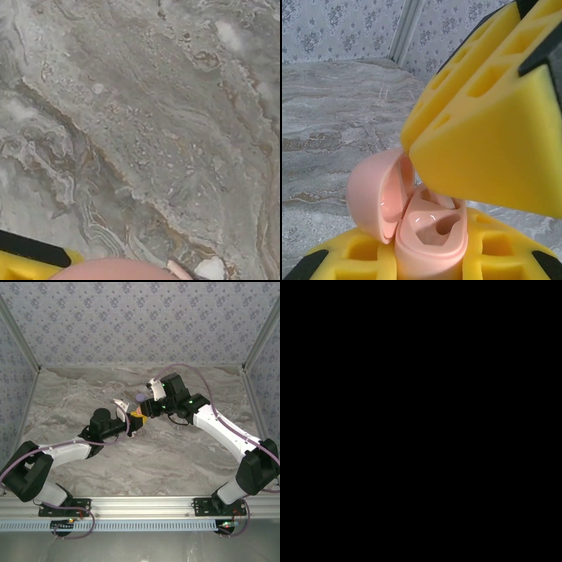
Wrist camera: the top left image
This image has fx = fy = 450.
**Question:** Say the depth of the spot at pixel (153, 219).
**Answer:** From the lens, the spot at pixel (153, 219) is about 326 millimetres away.

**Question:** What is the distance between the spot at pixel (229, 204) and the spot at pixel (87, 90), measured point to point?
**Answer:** Straight-line distance, the spot at pixel (229, 204) to the spot at pixel (87, 90): 160 millimetres.

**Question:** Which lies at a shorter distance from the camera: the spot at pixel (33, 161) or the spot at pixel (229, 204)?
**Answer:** Weighing the spot at pixel (33, 161) against the spot at pixel (229, 204) for camera distance, the nearer is the spot at pixel (229, 204).

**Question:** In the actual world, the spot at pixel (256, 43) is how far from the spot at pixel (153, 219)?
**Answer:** Going straight from the spot at pixel (256, 43) to the spot at pixel (153, 219) covers 153 millimetres.

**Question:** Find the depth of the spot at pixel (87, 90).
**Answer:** Relative to the camera, the spot at pixel (87, 90) sits at a depth of 390 millimetres.

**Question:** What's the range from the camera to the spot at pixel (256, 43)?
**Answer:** Measured from the camera, the spot at pixel (256, 43) is 346 millimetres away.

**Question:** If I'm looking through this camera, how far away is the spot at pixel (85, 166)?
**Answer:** From where the picture was taken, the spot at pixel (85, 166) is about 364 millimetres away.

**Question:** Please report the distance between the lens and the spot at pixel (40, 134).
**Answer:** The distance from the camera to the spot at pixel (40, 134) is 392 millimetres.

